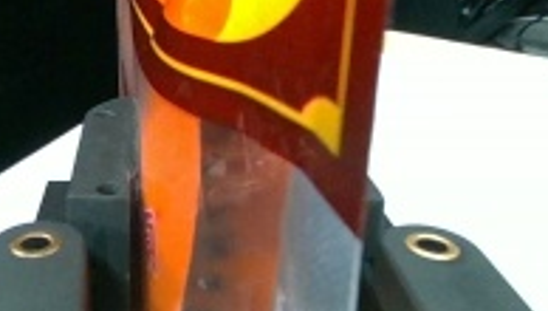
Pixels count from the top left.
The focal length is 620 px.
### How do the spot at (46, 156) and the spot at (459, 49) compare, which is closer to the camera?
The spot at (46, 156).

### What's the z-distance of the spot at (411, 213) from the camera?
About 341 millimetres.

### What's the camera's distance to the spot at (504, 216)?
About 335 millimetres.

### Need the closer of the spot at (447, 156) and the spot at (105, 250) to the camera.
The spot at (105, 250).

### What distance is the spot at (492, 295) from the camera at?
About 71 millimetres.

### Length of the straight line joining the spot at (411, 213) and the spot at (459, 49)?
About 191 millimetres.

